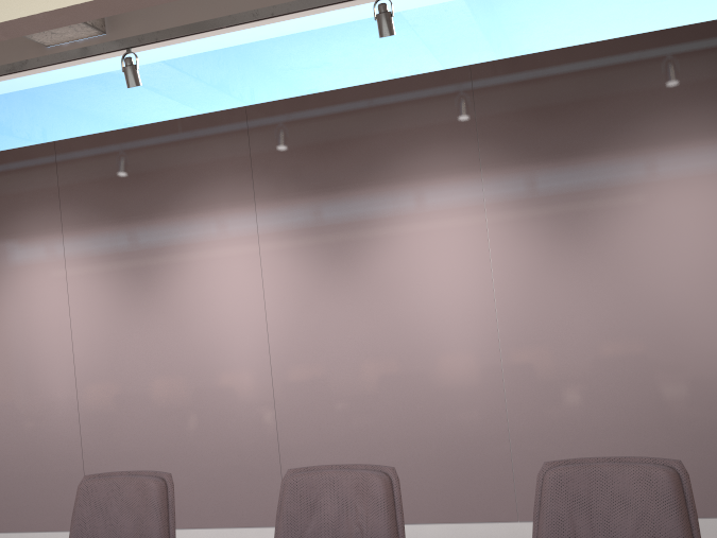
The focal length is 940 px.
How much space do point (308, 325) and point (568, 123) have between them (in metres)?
2.11

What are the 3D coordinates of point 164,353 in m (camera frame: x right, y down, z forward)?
(-1.39, 0.61, 6.65)

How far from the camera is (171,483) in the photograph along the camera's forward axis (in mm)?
3738

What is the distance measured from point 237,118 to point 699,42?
2968 millimetres

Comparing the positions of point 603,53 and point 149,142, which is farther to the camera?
point 149,142

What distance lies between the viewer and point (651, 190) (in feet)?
19.1

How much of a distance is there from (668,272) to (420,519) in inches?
86.3

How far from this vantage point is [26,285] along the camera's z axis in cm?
697

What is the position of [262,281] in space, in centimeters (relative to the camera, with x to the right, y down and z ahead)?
(-66, 9, 647)

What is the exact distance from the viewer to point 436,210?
615 cm

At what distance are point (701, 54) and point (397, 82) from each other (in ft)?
6.00

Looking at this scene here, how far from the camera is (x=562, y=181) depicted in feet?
19.5

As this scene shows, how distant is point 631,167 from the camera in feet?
19.2

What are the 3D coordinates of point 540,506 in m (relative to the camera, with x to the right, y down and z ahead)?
(0.61, 0.80, 3.22)

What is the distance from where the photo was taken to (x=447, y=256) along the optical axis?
6.12m

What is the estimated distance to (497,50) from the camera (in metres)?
6.40

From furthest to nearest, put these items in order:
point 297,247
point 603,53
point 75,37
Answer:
point 75,37
point 297,247
point 603,53

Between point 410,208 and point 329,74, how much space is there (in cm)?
124

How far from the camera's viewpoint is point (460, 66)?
6.47 m

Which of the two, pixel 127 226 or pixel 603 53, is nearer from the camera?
pixel 603 53

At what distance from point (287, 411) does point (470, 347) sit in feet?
4.34

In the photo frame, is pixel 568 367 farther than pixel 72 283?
No

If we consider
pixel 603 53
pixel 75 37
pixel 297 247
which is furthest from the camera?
pixel 75 37
